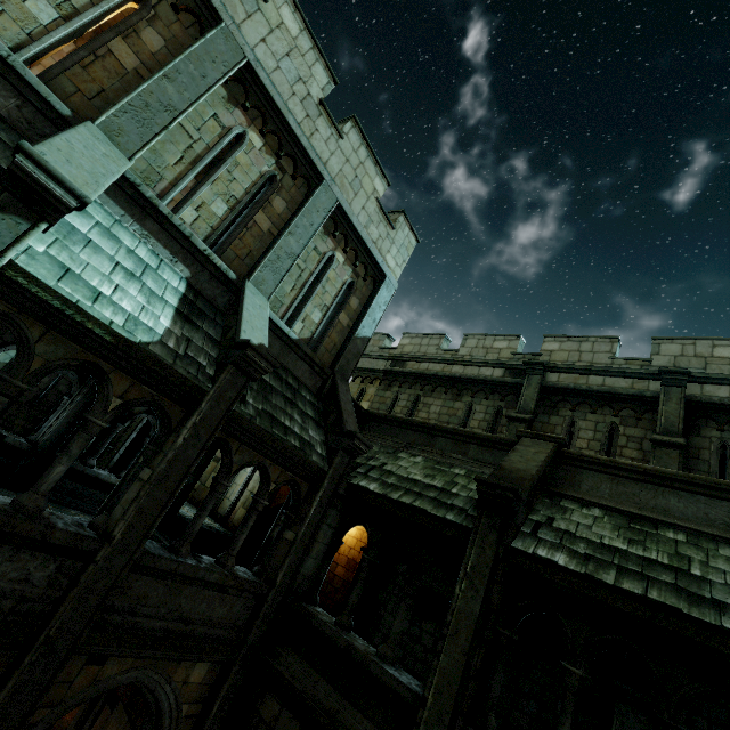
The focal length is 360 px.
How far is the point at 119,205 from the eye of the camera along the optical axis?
585 centimetres

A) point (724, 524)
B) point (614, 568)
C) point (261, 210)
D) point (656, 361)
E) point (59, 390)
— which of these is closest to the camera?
point (614, 568)

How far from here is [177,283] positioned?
627 cm

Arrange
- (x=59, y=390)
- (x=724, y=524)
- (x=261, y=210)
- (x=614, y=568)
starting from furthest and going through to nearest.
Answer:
(x=59, y=390) > (x=261, y=210) > (x=724, y=524) > (x=614, y=568)

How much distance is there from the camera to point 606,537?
573 centimetres

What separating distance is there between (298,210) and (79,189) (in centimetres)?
490

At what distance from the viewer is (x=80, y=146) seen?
15.8 ft

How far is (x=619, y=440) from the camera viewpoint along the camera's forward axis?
989 cm

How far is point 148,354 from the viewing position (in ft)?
16.5

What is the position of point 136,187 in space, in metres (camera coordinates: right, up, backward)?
(-3.69, 2.86, -5.88)

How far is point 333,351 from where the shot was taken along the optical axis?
31.9 ft

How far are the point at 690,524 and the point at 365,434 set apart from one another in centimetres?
677

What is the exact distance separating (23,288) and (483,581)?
276 inches

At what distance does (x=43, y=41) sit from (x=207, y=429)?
230 inches

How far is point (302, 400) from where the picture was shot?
8.28 m

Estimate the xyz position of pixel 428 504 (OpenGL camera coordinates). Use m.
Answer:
(1.18, -2.61, -6.83)

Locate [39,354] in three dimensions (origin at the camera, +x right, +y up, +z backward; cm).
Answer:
(-389, 13, -436)

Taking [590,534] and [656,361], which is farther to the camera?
[656,361]

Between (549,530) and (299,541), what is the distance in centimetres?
454

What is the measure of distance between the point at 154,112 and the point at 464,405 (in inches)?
449

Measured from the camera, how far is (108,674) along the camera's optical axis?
16.6ft

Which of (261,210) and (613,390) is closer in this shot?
(261,210)

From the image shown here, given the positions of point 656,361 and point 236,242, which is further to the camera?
point 656,361
